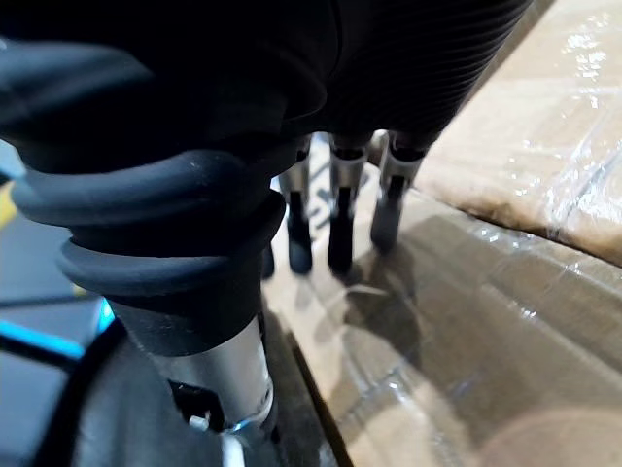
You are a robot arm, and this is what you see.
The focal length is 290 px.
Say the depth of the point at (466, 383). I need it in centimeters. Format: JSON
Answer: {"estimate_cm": 12.5}
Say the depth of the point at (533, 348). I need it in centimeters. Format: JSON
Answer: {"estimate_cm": 11.6}
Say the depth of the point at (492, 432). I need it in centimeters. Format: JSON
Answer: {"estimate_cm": 11.0}
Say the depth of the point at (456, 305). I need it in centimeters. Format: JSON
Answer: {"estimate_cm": 14.6}
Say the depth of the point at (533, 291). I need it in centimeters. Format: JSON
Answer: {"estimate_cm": 12.8}
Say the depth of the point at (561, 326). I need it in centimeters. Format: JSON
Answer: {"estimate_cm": 11.4}
